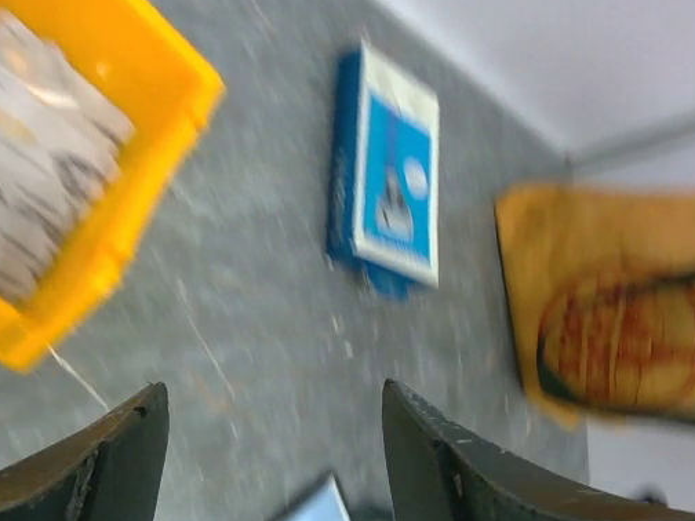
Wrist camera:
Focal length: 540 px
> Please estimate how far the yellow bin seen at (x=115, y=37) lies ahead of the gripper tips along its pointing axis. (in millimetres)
215 millimetres.
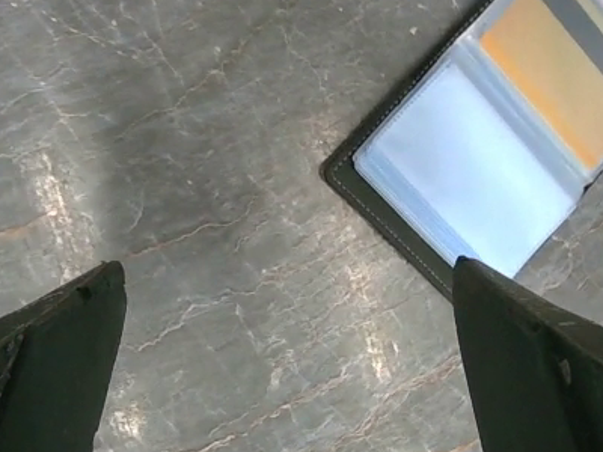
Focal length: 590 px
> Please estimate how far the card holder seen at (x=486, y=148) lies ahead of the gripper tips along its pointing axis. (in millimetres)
106 millimetres.
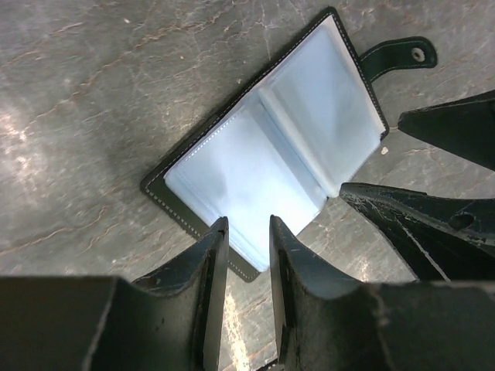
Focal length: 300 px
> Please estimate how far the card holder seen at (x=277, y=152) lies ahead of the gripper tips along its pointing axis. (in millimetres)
56 millimetres.
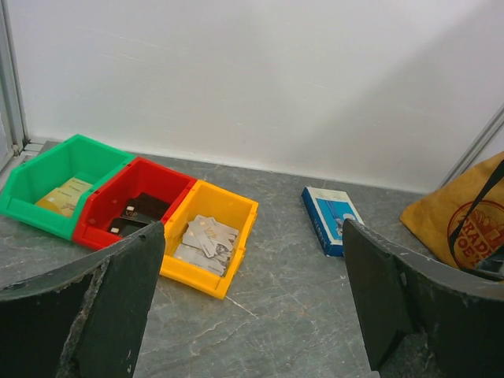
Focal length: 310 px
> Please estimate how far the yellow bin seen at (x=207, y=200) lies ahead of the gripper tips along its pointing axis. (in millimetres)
274 millimetres.
